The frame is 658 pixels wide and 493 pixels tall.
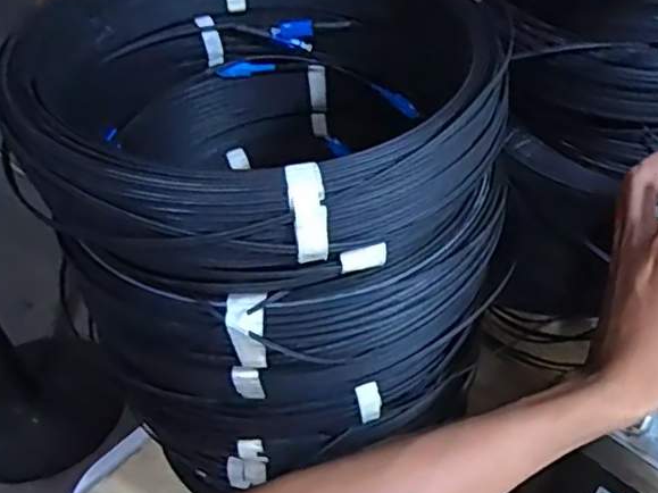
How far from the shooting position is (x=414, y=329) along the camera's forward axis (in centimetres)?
44.4

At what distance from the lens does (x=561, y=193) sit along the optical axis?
700 mm

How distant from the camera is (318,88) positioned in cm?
60.9

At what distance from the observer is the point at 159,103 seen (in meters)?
0.551

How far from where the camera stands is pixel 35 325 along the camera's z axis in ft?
6.103

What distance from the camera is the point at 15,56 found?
0.432 metres

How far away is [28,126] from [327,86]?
0.978 ft

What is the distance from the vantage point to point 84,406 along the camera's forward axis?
1710mm

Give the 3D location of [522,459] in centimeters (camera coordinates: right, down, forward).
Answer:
(10.3, 11.4, 34.9)

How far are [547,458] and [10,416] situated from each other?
5.415 feet

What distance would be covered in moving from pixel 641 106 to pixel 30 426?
161.2cm

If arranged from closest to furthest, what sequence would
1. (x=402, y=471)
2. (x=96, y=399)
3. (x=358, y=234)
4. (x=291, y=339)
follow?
(x=402, y=471)
(x=358, y=234)
(x=291, y=339)
(x=96, y=399)

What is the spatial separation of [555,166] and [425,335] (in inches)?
12.72

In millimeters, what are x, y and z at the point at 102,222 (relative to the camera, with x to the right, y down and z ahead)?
(-117, -12, 370)

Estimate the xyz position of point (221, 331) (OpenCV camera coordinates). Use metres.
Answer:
(-0.060, 0.048, 0.386)

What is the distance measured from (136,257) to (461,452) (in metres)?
0.198

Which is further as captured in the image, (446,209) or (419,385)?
(419,385)

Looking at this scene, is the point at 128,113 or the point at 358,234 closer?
the point at 358,234

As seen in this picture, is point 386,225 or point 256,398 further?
point 256,398

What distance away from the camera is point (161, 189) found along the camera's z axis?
33.3 centimetres

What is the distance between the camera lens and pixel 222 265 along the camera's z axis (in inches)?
14.23

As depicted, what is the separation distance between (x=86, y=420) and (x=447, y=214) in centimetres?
152.6

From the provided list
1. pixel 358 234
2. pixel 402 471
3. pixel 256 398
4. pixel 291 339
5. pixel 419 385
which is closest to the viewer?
pixel 402 471
